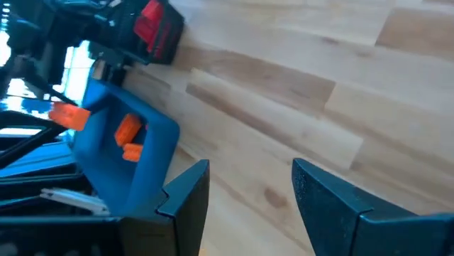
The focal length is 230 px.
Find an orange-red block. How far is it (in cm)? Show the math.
Position in the image: (69, 116)
Edge pixels: (65, 127), (72, 105)
Apparent size = sqrt((72 - 65)**2 + (127 - 105)**2) = 23 px
Physical size ~ 3.2 cm
Depth = focal length * physical size / apparent size = 230 * 3.2 / 23 = 32.0 cm
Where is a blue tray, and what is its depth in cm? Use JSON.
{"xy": [140, 180], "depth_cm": 36.1}
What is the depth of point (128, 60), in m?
0.51
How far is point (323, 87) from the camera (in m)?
0.26
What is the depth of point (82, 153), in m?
0.52
